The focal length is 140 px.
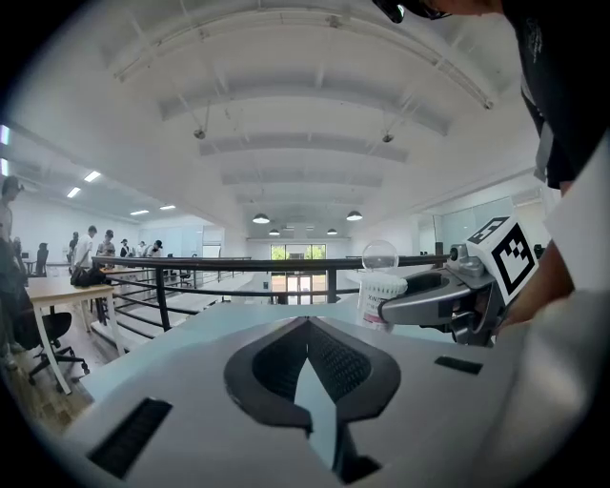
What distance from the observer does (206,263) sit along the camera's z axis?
0.911 meters

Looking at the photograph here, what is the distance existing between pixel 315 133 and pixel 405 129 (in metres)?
2.028

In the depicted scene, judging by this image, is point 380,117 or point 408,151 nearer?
point 380,117

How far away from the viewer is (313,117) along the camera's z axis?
2381mm

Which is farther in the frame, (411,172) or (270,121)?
(411,172)

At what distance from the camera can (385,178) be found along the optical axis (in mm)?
4280

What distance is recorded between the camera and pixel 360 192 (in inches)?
193.48

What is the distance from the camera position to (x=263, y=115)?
89.50 inches

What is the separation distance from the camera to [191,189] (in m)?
2.920

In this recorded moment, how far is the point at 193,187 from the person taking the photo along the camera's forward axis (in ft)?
9.877

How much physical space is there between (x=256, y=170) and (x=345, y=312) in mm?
4429

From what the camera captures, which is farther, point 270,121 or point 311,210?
point 311,210

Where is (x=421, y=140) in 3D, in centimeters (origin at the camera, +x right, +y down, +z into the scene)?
(281.2, -249.0, 243.8)

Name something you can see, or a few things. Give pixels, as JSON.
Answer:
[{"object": "container", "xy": [381, 298]}]

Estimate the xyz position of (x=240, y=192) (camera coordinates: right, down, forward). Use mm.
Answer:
(-2403, -1952, 4983)

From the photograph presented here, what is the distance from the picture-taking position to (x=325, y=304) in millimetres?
836

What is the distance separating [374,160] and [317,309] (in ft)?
13.892

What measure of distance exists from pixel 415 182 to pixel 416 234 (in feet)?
5.360
